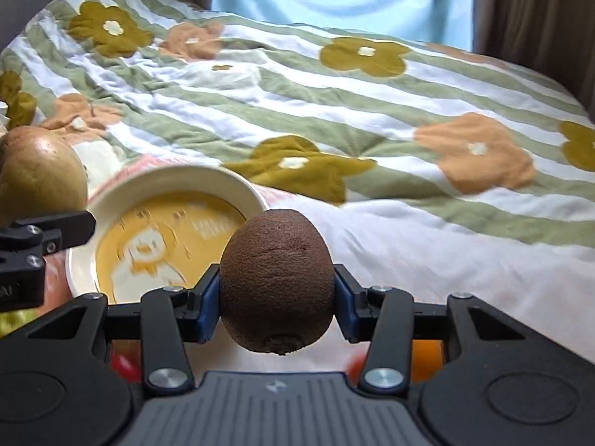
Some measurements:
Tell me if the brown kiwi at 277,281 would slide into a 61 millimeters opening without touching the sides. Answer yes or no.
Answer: Yes.
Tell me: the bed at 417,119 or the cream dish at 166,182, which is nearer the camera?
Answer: The cream dish.
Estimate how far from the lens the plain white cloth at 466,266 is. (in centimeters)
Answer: ~31.5 centimeters.
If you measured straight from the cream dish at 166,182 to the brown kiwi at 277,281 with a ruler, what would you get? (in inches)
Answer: ~12.1 inches.
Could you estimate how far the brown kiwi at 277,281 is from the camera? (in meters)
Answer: ~0.116 meters.
